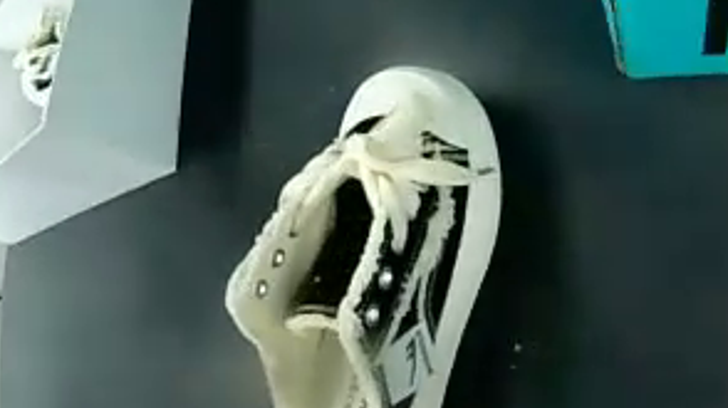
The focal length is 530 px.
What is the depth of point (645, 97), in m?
0.249
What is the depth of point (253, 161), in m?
0.406
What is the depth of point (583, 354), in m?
0.259
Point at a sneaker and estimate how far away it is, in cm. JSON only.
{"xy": [360, 278], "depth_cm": 22.8}
